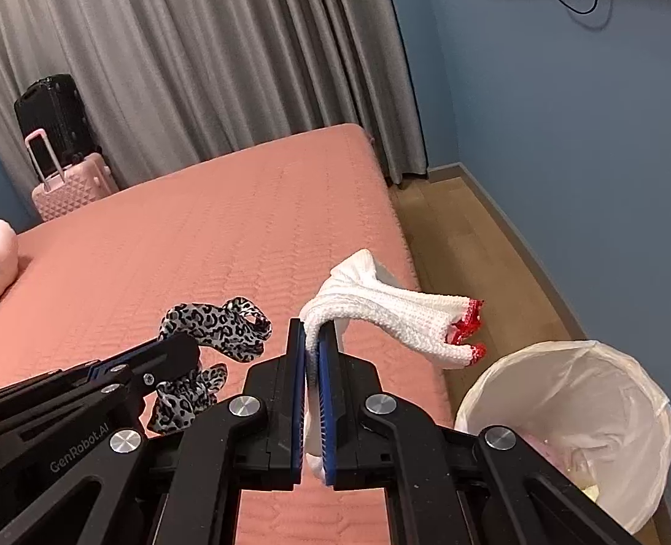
closest to lens, the point at column 535, row 210 or the point at column 66, row 129:
The point at column 535, row 210
closer one (the point at column 380, row 18, the point at column 508, row 343):
The point at column 508, row 343
the point at column 222, row 235 distance from viewpoint:
80 centimeters
